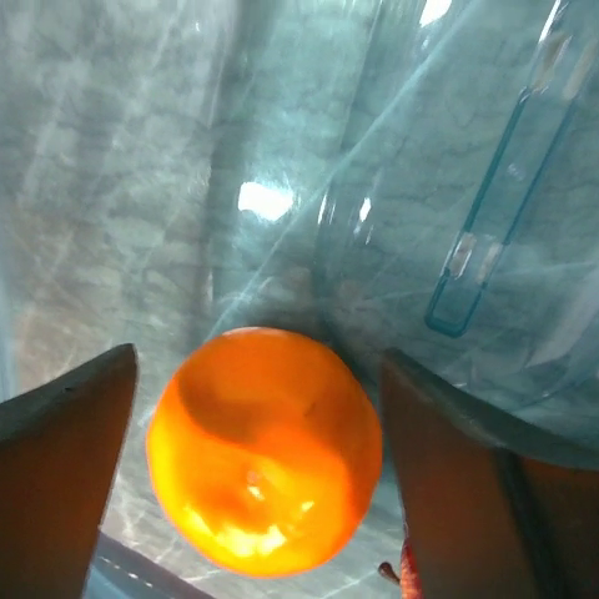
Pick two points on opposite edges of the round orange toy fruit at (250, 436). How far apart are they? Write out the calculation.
True span ≈ 7.1 cm
Edge pixels: (180, 366), (350, 536)
Apparent span = √((350 - 180)² + (536 - 366)²) = 240 px
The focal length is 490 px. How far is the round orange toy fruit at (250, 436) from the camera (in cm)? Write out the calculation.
Depth = focal length × true span / apparent span = 490 × 7.1 / 240 = 14.5 cm
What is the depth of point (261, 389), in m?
0.14
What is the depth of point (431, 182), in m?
0.15
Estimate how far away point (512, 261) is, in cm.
15.0
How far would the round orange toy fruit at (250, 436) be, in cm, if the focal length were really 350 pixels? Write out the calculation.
Depth = focal length × true span / apparent span = 350 × 7.1 / 240 = 10.4 cm
